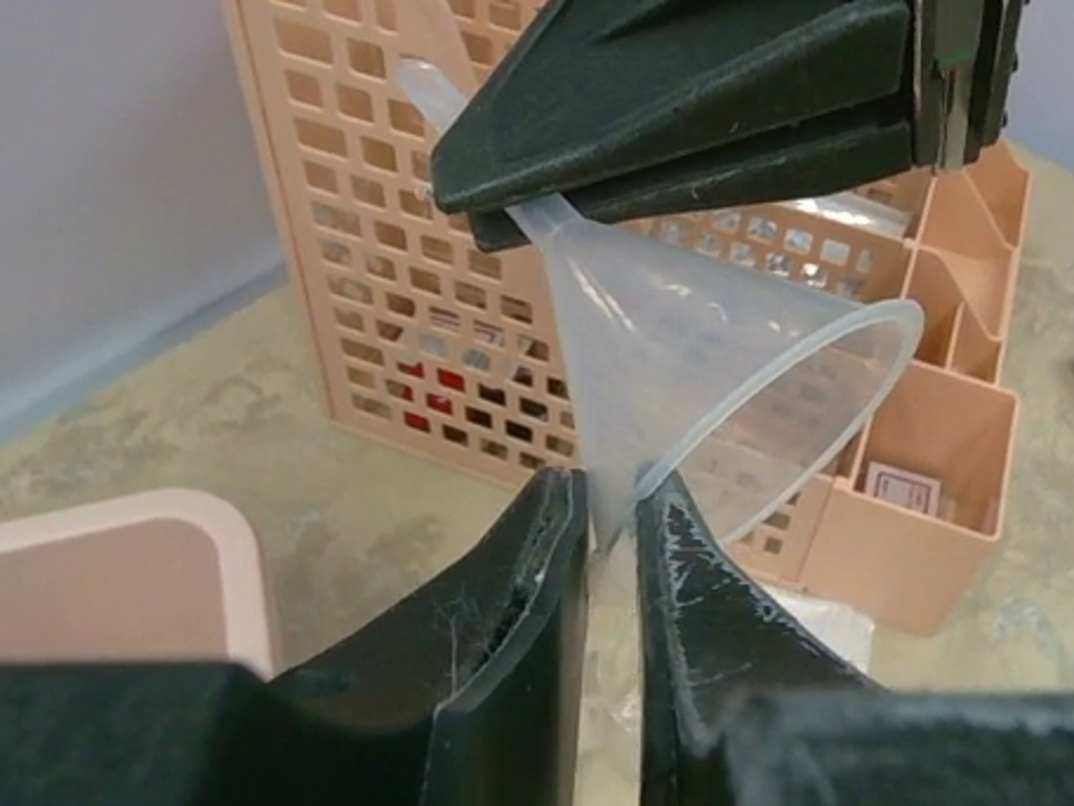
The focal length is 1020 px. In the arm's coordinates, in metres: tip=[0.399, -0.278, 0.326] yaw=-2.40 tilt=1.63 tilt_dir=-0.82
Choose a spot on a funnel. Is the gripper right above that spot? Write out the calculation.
Funnel: pixel (724, 364)
Spot straight below the gripper: (612, 491)
Offset right in the image ≈ 0.014 m
Offset up in the image ≈ 0.008 m
Image right, in the arm's axes = (cos(yaw), sin(yaw)) = (cos(-2.40), sin(-2.40)) = (-0.737, -0.675)
Image up, in the arm's axes = (-sin(yaw), cos(yaw)) = (0.675, -0.737)
Move = offset right × image right + offset up × image up = 0.014 × (-0.737, -0.675) + 0.008 × (0.675, -0.737) = (-0.005, -0.015) m
Target = tip + move = (0.399, -0.278) + (-0.005, -0.015) = (0.394, -0.293) m
Distance to move = √((-0.005)² + (-0.015)²) = 0.016 m
Lined up (within 0.02 m)? 0.016 < 0.02, so yes
